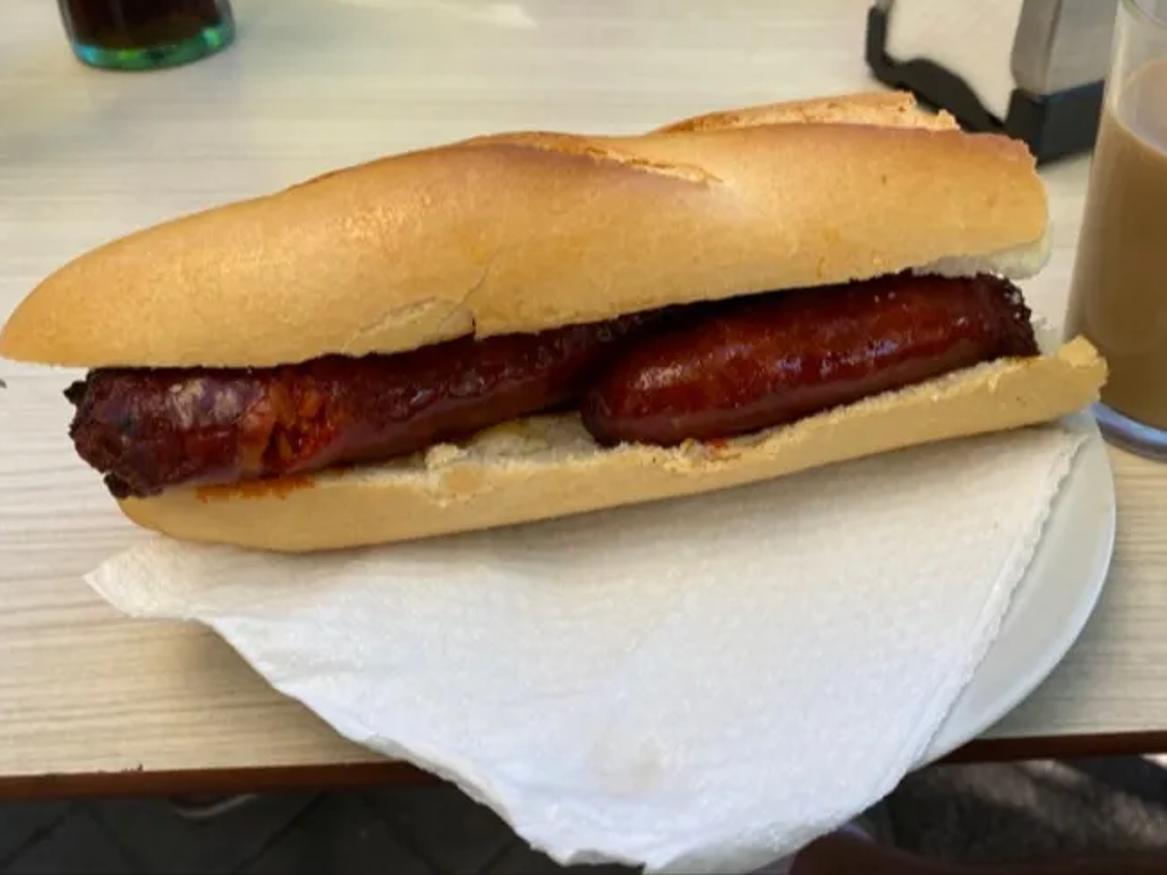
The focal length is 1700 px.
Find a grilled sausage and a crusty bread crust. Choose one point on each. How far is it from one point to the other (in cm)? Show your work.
Grilled sausage: at (324, 408), depth: about 32.6 cm
Crusty bread crust: at (609, 475), depth: about 34.0 cm
Gap in the image plane: about 5.6 cm
Depth gap = 34.0 - 32.6 = 1.4 cm
Total distance = sqrt(gap in the image plane^2 + depth gap^2) = sqrt(5.6^2 + 1.4^2) = 5.8 cm
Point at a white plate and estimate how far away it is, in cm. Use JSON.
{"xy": [1044, 602], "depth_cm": 32.3}
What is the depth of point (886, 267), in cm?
35.0
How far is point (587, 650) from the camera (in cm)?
31.7
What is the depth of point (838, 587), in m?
0.331
